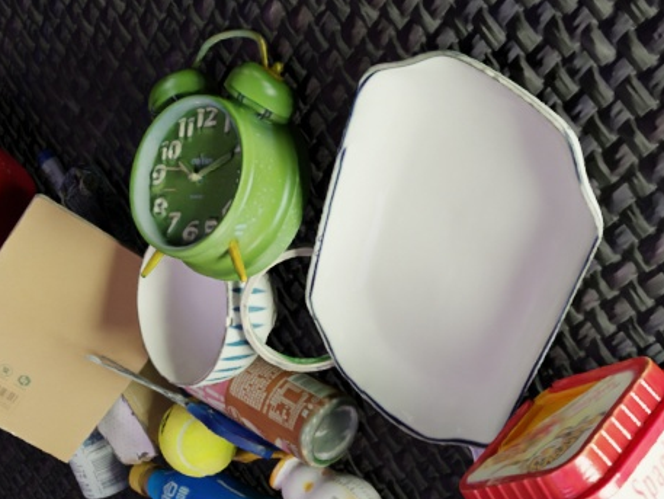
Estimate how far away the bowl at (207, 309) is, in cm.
94.2
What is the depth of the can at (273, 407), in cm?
97.7
